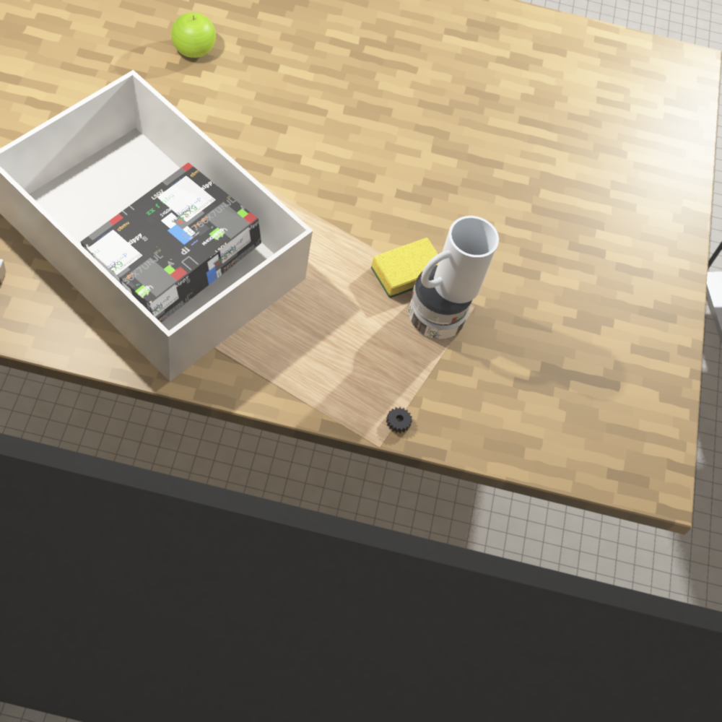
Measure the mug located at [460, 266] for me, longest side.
Around 0.12 metres
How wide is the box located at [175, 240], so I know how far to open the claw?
Around 0.20 metres
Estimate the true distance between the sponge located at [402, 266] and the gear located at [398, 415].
Around 0.24 metres
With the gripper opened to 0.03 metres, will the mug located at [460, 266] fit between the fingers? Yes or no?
No
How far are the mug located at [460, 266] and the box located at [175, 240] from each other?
Around 0.39 metres
